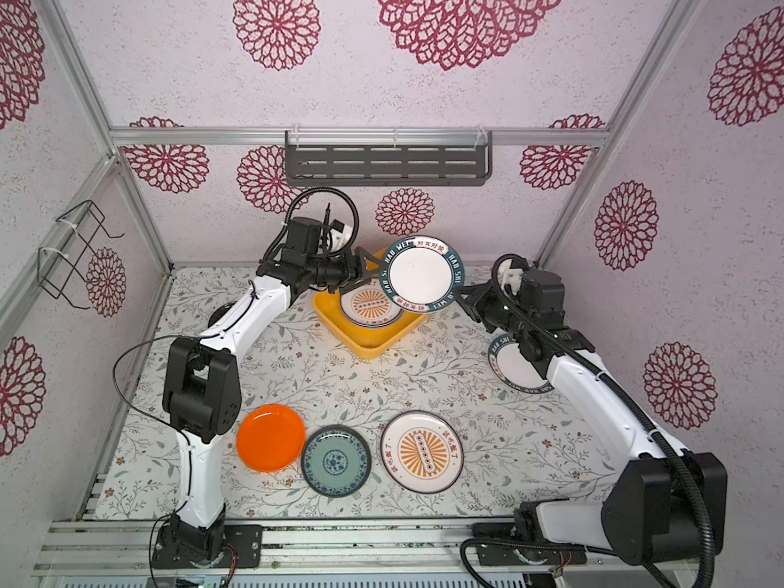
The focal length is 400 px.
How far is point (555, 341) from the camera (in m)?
0.596
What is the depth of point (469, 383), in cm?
98.4
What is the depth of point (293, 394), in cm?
96.7
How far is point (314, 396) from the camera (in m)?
0.962
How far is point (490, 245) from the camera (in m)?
1.262
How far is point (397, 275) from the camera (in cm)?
85.5
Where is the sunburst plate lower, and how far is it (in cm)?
(420, 451), 87.0 cm
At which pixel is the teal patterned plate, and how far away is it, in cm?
(336, 460), 85.9 cm
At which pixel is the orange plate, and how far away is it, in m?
(270, 438), 0.875 m
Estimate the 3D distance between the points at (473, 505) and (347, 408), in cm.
32.8
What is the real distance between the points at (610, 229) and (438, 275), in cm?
50.5
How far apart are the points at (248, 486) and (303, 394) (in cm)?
23.4
